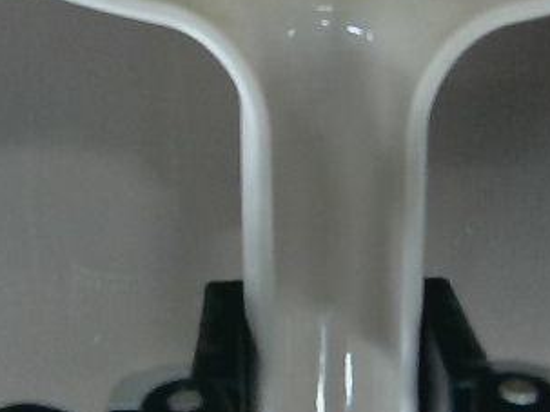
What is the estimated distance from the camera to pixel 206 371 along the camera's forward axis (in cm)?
12.5

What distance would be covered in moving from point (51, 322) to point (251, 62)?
0.381ft

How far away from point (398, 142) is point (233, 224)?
0.08 m

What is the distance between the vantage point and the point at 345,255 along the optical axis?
6.01 inches

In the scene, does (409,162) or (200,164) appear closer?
(409,162)

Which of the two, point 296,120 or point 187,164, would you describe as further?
point 187,164

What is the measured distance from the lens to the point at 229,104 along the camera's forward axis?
0.20 meters

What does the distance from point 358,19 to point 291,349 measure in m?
0.06

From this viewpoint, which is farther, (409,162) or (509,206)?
(509,206)

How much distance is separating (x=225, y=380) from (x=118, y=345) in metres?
0.11

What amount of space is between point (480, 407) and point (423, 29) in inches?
2.36

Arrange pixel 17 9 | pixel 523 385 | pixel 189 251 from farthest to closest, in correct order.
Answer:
pixel 189 251 > pixel 17 9 > pixel 523 385

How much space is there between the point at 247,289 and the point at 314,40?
0.146ft

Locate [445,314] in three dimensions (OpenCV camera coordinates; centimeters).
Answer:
(2.8, 1.8, 14.3)

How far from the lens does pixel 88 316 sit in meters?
0.23

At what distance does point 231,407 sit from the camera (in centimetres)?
12.3

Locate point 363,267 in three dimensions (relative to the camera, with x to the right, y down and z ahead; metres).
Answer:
(0.016, 0.011, 0.151)

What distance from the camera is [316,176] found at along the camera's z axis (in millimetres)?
150

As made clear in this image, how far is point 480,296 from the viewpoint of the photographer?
0.752 ft

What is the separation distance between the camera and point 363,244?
0.15 m

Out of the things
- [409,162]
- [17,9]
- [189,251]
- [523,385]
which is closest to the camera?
[523,385]

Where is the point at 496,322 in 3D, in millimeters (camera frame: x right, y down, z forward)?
(59, 31, 232)

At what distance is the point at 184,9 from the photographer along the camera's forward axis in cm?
13.4
